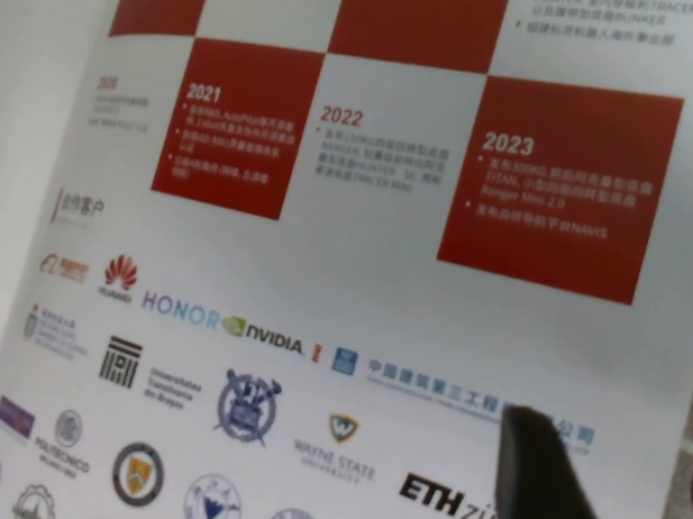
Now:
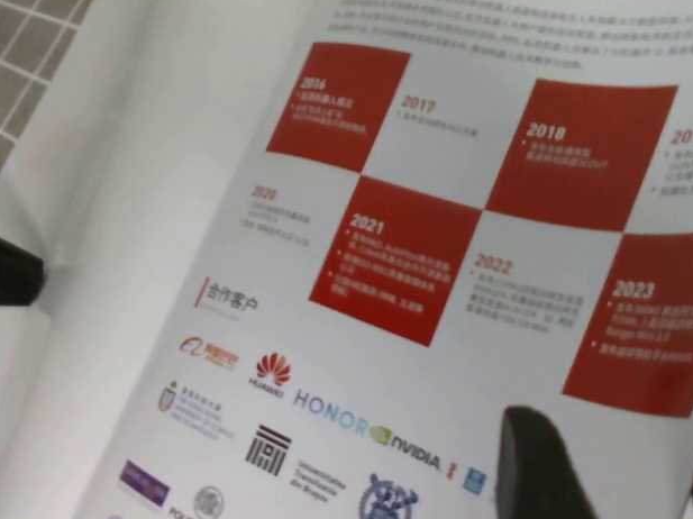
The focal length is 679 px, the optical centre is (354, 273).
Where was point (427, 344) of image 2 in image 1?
[275, 218]
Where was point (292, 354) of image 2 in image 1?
[138, 253]
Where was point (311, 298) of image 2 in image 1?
[153, 187]
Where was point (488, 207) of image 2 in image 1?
[330, 49]
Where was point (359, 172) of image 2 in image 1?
[193, 35]
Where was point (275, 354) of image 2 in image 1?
[122, 256]
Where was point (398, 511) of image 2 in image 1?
[260, 405]
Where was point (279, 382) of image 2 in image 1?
[126, 286]
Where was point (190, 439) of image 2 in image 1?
[45, 363]
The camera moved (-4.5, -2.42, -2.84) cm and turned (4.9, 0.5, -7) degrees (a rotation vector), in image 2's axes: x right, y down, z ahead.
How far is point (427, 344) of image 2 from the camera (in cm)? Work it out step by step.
Match in image 1: (275, 218)
Lens distortion: small
Corrected for the turn = (275, 218) rotated by (-4.9, -0.5, 7) degrees = (273, 266)
Shift in x = 273 − 427 = -154 px
Pixels from centre = 273 − 354 = -81 px
Depth = (focal length × move right − pixels from centre × move ahead) ÷ shift = (679 × (-4.5) − (-81) × (-2.84)) ÷ (-154) = (-3055.5 − 230.04) ÷ (-154) = -3285.54 ÷ (-154) = 21.3 cm
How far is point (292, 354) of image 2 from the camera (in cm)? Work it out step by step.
Match in image 1: (138, 253)
Lens distortion: small
Corrected for the turn = (138, 253) rotated by (-4.9, -0.5, 7) degrees = (132, 284)
Shift in x = 132 − 292 = -160 px
Pixels from centre = 132 − 354 = -222 px
Depth = (focal length × move right − pixels from centre × move ahead) ÷ shift = (679 × (-4.5) − (-222) × (-2.84)) ÷ (-160) = (-3055.5 − 630.48) ÷ (-160) = -3685.98 ÷ (-160) = 23.0 cm
